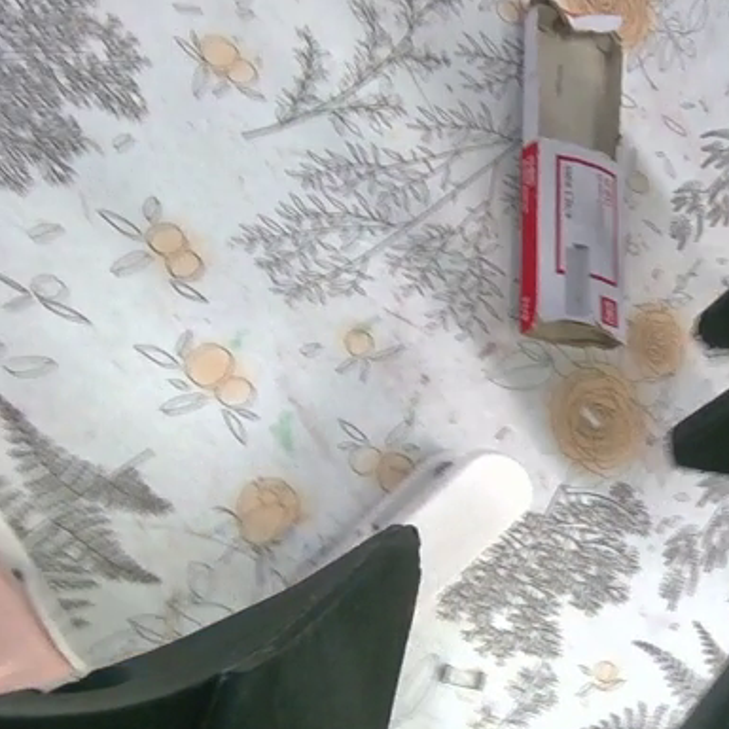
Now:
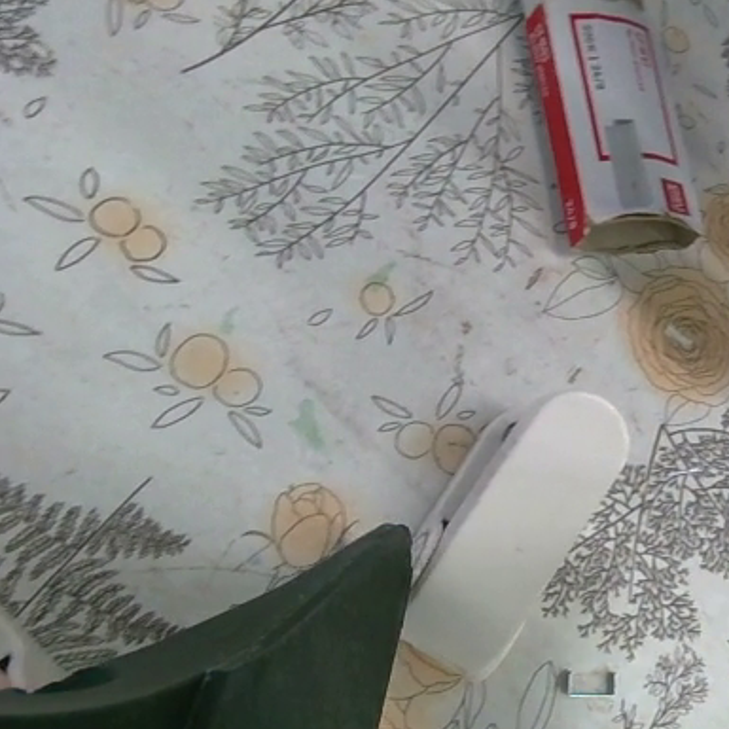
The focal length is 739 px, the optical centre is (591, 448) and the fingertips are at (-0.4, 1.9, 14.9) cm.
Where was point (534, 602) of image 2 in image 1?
[431, 605]
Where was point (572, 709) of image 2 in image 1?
[445, 695]
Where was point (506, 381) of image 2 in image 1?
[447, 428]
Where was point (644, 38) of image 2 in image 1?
[611, 183]
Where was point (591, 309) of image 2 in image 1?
[525, 383]
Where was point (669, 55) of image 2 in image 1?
[630, 194]
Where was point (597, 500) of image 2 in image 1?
[498, 534]
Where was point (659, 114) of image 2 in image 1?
[610, 245]
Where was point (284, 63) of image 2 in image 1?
[325, 143]
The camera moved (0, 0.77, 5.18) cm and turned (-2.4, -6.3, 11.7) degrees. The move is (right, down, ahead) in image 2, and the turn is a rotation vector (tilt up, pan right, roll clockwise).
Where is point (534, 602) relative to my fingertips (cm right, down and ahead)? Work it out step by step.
Same point in image 1: (431, 605)
Lens distortion: small
Without the rotation = (431, 605) rotated by (2.4, 6.3, -11.7) degrees = (546, 591)
Shift in x = 546 - 534 = 12 px
Pixels from centre = 546 - 591 = -45 px
Depth = (focal length × move right - pixels from centre × move ahead) / shift = (739 × 0 - (-45) × 5.18) / 12 = (0 - (-233.1)) / 12 = 233.1 / 12 = 19.4 cm
Right of the camera = (x - centre x) × depth / focal length = (534 - 591) × 19.4 / 739 = -1.5 cm
Down from the camera = (y - centre y) × depth / focal length = (602 - 448) × 19.4 / 739 = 4.0 cm
From the fingertips = (right, down, depth) - fingertips = (-1.5, 4.0, 19.4) - (-0.4, 1.9, 14.9) = (-1.1, 2.1, 4.5) cm
Would closing now pinch that exact spot? no
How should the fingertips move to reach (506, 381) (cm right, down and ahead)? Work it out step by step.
Same point in image 1: (447, 428)
Lens distortion: small
Without the rotation = (447, 428) rotated by (2.4, 6.3, -11.7) degrees = (525, 419)
Shift in y = 419 - 381 = 38 px
Pixels from centre = 419 - 448 = -29 px
Depth = (focal length × move down - pixels from centre × move ahead) / shift = (739 × 0.77 - (-29) × 5.18) / 38 = (569.03 - (-150.22)) / 38 = 719.25 / 38 = 18.9 cm
Right of the camera = (x - centre x) × depth / focal length = (506 - 591) × 18.9 / 739 = -2.2 cm
Down from the camera = (y - centre y) × depth / focal length = (381 - 448) × 18.9 / 739 = -1.7 cm
From the fingertips = (right, down, depth) - fingertips = (-2.2, -1.7, 18.9) - (-0.4, 1.9, 14.9) = (-1.8, -3.6, 4.0) cm
Would closing now pinch that exact spot? no
